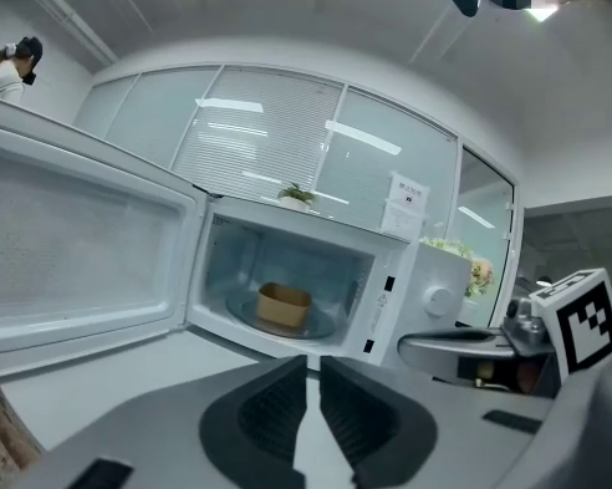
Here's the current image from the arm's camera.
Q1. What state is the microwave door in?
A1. Wide open

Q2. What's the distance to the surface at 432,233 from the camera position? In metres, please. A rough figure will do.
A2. About 1.3 metres.

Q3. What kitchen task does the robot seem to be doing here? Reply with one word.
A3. Microwaving

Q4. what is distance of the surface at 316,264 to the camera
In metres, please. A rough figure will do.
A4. About 0.6 metres.

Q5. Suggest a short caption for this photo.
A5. Gripper facing a white microwave

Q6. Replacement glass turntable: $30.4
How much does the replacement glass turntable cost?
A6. The replacement glass turntable costs $30.4.

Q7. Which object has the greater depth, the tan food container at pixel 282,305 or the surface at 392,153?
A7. The surface at 392,153.

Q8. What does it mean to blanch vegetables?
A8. Boil briefly, then cool in ice water

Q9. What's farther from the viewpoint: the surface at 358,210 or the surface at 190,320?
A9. The surface at 358,210.

